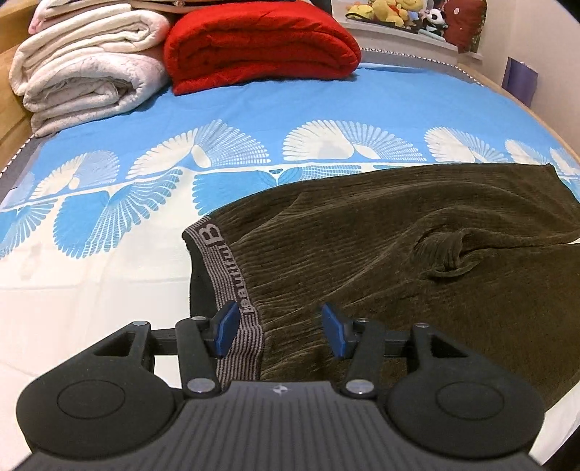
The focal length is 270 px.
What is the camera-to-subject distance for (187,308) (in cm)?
27.4

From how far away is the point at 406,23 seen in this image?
0.994 metres

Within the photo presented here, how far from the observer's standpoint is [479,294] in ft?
0.786

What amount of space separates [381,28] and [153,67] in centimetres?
105.1

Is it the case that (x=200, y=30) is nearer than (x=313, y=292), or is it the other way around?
(x=313, y=292)

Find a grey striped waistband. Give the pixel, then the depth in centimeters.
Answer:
[232,275], 26.4 centimeters

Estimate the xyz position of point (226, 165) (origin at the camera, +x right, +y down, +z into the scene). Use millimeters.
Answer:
(-92, -122, 423)

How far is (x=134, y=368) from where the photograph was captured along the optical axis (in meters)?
0.060

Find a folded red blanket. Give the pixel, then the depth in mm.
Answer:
(261, 47), 585 mm

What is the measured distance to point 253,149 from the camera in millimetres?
452

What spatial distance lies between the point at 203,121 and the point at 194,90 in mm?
219

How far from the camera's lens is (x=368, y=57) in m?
0.902

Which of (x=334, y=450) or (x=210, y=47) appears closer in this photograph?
(x=334, y=450)

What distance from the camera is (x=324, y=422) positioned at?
48mm

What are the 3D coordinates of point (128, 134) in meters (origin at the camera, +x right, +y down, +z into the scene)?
(-0.365, -0.250, 0.526)

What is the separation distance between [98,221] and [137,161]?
0.153 m

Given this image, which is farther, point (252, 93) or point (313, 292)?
point (252, 93)

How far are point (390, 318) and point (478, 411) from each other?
20.5 cm

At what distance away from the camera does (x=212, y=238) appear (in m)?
0.286
